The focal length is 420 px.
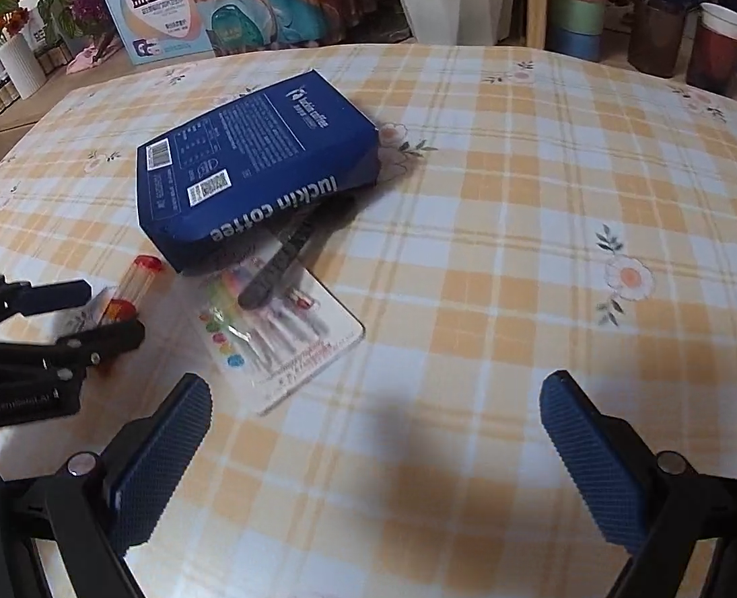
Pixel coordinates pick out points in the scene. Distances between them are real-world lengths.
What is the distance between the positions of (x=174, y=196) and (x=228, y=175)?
37 mm

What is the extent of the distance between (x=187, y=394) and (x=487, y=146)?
0.832ft

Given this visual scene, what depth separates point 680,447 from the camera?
0.143 metres

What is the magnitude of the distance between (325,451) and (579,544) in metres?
0.117

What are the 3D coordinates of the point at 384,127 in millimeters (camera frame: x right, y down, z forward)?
(12, -131, 298)

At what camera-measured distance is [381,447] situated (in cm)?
17.1

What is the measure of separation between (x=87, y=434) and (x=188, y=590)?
106 mm

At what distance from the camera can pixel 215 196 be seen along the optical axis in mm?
220

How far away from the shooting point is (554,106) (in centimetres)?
29.1

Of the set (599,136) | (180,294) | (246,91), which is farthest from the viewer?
(246,91)

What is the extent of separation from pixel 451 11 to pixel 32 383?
48.5cm

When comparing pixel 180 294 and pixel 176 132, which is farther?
pixel 176 132

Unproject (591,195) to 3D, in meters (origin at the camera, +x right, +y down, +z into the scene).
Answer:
(0.143, -0.064, 0.233)

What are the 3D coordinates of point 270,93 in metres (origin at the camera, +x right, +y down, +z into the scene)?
(-0.075, -0.152, 0.277)

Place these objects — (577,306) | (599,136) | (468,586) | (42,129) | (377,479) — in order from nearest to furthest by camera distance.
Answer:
(468,586) → (377,479) → (577,306) → (599,136) → (42,129)

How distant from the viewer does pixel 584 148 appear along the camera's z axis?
25.9 cm

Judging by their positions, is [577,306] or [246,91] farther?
[246,91]

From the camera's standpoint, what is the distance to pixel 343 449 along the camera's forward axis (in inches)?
6.83

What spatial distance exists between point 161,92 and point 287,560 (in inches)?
20.00

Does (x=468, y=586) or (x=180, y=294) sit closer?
(x=468, y=586)

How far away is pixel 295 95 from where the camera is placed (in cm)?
26.7

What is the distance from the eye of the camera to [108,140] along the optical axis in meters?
0.378

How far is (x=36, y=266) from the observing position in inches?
10.96
